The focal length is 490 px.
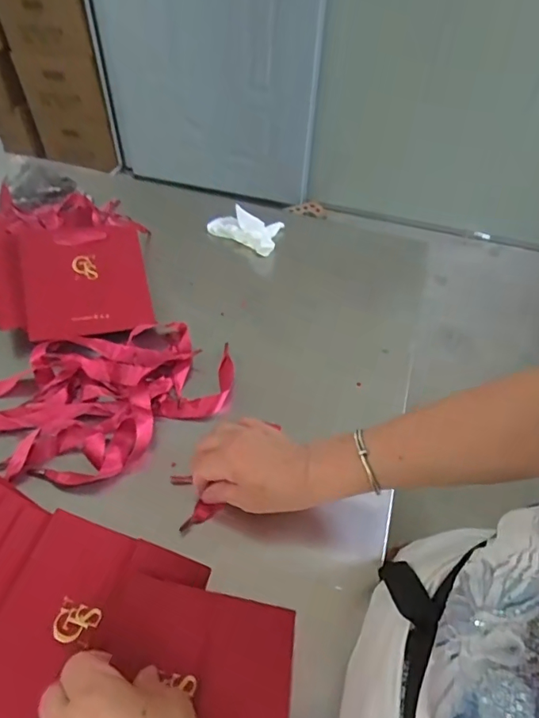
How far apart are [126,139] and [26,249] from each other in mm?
1885

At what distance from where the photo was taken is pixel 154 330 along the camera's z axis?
0.601m

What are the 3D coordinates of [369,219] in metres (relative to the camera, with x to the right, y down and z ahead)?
(0.460, -0.641, 2.238)

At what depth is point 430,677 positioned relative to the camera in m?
0.268

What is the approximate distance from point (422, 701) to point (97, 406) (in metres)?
0.382

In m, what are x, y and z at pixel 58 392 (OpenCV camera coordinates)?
(-0.230, 0.037, 0.531)

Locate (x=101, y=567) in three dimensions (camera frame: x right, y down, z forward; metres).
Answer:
(-0.134, 0.167, 0.390)

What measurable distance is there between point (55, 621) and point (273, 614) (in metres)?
0.165

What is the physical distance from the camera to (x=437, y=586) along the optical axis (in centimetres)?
33.8

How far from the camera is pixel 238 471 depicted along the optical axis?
42.0cm

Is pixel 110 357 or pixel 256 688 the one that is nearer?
pixel 256 688

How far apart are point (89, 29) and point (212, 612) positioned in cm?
210.3

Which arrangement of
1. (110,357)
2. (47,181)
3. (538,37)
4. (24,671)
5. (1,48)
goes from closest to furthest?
(538,37) → (24,671) → (110,357) → (47,181) → (1,48)

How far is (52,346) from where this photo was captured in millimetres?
565

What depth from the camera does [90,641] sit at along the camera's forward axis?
36.2 centimetres

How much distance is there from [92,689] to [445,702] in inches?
7.65

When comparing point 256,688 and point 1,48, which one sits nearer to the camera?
point 256,688

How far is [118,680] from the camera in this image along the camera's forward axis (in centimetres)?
28.6

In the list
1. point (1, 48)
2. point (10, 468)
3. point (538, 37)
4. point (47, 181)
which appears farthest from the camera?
point (1, 48)

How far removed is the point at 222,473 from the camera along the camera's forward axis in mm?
425

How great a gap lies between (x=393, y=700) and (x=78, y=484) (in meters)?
0.325

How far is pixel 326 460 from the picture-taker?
412mm

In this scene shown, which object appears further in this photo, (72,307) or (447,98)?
(72,307)
